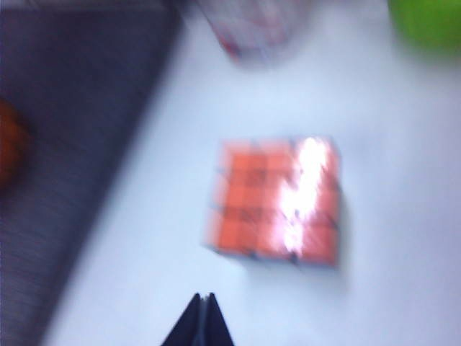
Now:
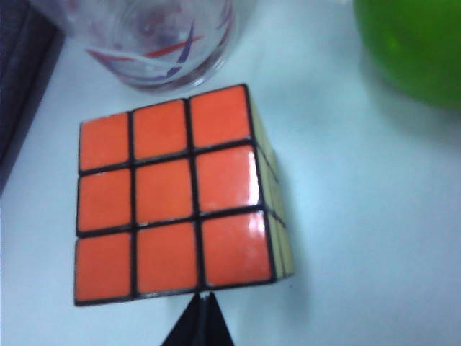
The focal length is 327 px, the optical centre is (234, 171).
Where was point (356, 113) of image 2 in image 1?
[383, 50]
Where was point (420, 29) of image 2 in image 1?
out of view
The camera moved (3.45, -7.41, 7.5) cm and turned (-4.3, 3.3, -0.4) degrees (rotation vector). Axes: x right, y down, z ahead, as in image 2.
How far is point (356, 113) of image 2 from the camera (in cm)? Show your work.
Match in image 1: (383, 50)
Lens distortion: small
Without the rotation = (383, 50) rotated by (4.3, -3.3, 0.4) degrees = (366, 26)
Shift in y = 26 - 113 = -87 px
Pixels from centre = 26 - 171 = -145 px
Depth = (focal length * move down - pixels from centre * move ahead) / shift = (327 * (-7.41) - (-145) * 7.5) / (-87) = (-2423.07 - (-1087.5)) / (-87) = -1335.57 / (-87) = 15.4 cm
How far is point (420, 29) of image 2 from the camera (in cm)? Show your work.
Match in image 1: out of view, so can't triangulate
Estimated depth: about 10.1 cm
